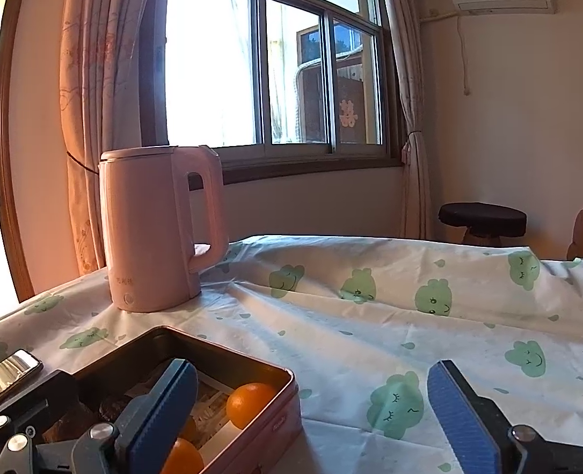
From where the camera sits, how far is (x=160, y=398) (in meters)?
0.086

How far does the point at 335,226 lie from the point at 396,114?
104.2 centimetres

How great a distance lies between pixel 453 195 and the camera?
2340mm

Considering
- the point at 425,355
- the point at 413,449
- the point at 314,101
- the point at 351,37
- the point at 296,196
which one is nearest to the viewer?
the point at 413,449

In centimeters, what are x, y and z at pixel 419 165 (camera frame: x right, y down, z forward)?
(90.1, -53.0, 219.3)

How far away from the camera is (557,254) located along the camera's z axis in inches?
71.16

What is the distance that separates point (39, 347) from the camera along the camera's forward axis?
0.310 meters

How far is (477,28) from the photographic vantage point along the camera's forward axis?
6.073ft

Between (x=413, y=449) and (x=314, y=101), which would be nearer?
(x=413, y=449)

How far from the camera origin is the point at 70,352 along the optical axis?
30.4 centimetres

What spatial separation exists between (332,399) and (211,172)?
11.76 inches

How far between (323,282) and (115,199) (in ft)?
0.953

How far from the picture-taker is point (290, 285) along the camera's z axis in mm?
415

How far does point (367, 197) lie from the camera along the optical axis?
2.024 m

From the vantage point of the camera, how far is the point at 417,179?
7.232 feet

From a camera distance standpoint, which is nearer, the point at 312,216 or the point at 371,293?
the point at 371,293

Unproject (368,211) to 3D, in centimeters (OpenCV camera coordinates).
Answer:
(48.2, -16.3, 203.7)

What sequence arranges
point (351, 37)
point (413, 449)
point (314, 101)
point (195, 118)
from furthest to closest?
point (351, 37)
point (314, 101)
point (195, 118)
point (413, 449)

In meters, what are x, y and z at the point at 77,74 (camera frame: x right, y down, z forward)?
(-0.656, -0.516, 0.764)

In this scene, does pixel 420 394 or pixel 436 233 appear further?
pixel 436 233

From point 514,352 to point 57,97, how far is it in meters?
1.230

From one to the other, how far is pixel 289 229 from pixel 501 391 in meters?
1.408

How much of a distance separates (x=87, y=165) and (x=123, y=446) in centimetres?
100.3
